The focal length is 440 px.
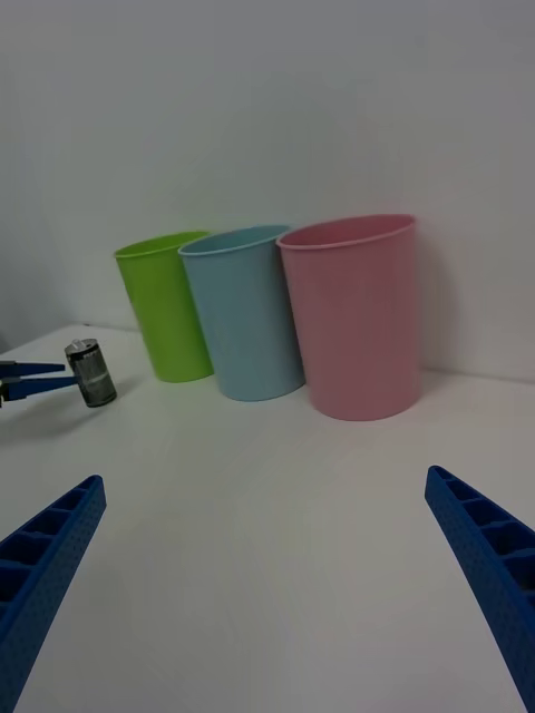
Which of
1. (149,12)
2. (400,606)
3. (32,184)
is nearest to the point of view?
(400,606)

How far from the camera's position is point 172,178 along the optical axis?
2.288 feet

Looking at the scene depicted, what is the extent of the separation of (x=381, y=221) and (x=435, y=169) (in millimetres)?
79

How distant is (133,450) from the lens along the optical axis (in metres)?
0.561

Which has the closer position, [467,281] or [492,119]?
[492,119]

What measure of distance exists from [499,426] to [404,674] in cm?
27.3

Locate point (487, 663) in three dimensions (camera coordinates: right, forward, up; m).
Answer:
(0.139, 0.267, -0.188)

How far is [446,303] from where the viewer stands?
0.531 m

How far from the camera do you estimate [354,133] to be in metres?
0.496

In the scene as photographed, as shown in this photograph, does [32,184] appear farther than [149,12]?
Yes

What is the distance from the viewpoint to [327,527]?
0.384 m

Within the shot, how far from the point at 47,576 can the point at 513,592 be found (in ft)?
0.350

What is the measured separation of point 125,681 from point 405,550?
0.747ft

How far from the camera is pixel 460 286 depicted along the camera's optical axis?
510mm

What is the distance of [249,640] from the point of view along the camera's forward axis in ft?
1.023

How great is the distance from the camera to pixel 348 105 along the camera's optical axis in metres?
0.486

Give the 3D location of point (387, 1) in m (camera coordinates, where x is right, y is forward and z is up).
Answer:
(0.119, 0.414, 0.343)

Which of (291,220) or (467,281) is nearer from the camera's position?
(467,281)

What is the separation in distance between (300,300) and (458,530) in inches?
14.95

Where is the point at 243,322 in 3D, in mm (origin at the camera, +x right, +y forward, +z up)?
(-24, 552, 47)

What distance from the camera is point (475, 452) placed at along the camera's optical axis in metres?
0.426

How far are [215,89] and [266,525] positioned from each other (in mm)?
540

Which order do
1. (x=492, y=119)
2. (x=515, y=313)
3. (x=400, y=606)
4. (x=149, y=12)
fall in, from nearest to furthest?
(x=400, y=606) < (x=492, y=119) < (x=515, y=313) < (x=149, y=12)
